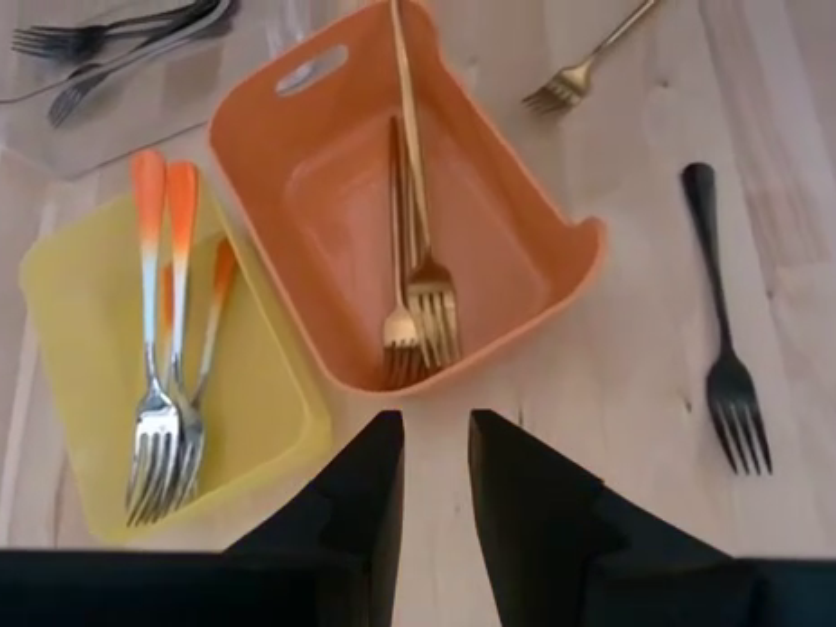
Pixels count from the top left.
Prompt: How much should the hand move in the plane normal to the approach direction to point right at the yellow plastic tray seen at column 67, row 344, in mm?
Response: left 196 mm and down 70 mm

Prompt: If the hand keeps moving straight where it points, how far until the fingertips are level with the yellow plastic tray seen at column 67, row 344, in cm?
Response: 22.5 cm

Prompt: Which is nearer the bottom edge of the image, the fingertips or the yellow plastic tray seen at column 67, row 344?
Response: the fingertips

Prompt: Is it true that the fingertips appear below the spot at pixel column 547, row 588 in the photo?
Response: no

